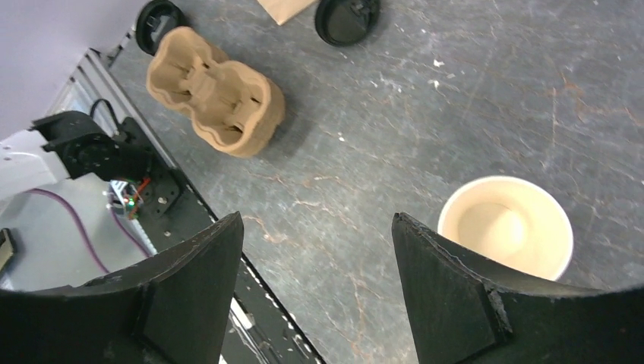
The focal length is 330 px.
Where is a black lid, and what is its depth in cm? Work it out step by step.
Position in the image: (345, 17)
Edges: (315, 23), (375, 23)
Span in pixels = 375 - 315 = 60 px
Actual span ≈ 8.1 cm
Depth = focal length * actual span / span in pixels = 330 * 8.1 / 60 = 44.5 cm
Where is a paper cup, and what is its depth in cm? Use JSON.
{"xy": [503, 218], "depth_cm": 33.3}
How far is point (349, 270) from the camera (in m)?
0.40
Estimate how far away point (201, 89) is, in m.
0.41
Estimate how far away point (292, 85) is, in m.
0.46
